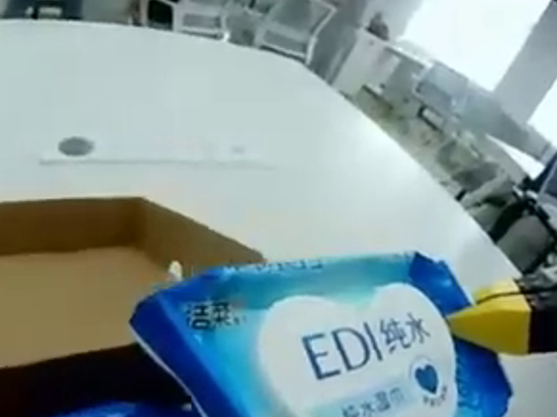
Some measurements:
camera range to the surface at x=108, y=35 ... 29.9 inches
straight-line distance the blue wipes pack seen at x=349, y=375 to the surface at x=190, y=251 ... 5.5 inches
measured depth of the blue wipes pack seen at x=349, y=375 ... 5.3 inches
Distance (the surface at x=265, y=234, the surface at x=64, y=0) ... 103.8 inches
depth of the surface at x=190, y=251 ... 9.6 inches
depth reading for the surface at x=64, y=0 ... 84.4 inches
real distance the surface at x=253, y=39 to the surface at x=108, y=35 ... 89.1 inches
